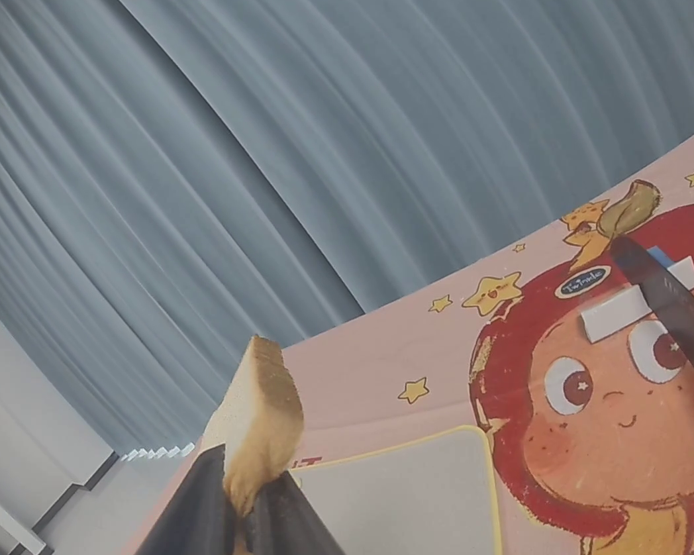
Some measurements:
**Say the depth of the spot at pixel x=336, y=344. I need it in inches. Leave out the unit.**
23.2

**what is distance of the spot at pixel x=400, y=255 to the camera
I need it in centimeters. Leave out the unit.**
106.1

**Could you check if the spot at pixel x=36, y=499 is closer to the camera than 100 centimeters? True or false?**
false

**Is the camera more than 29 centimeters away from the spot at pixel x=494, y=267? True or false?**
true

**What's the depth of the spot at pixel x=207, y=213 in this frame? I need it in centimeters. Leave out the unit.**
112.0

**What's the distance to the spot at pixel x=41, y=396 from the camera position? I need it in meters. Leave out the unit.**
2.256

